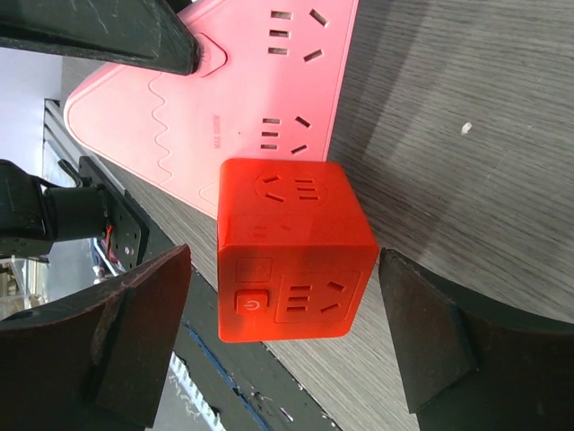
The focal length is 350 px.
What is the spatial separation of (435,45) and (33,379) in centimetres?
18.4

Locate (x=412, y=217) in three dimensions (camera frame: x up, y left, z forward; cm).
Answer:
(-0.1, -6.2, 17.5)

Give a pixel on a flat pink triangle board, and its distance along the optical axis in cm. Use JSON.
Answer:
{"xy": [242, 89], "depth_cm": 14.1}

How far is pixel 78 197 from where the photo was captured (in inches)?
15.58

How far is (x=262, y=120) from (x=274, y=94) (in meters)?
0.01

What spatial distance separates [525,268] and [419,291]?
2.85 inches

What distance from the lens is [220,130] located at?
0.15 meters

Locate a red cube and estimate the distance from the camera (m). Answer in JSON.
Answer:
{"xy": [291, 251], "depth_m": 0.120}

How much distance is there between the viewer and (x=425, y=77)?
0.540 ft

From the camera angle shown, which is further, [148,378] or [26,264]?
[26,264]

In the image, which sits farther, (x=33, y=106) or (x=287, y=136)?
(x=33, y=106)

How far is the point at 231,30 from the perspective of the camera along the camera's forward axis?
0.13 metres

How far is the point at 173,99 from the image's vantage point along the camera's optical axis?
0.462 feet

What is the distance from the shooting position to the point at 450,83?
15.7 centimetres

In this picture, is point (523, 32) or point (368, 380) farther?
point (368, 380)

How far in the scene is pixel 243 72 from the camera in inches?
5.40

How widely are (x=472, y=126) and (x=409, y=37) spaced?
0.05 m

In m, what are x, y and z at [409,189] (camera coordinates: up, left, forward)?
(0.013, -0.060, 0.175)

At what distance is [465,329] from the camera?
76 mm
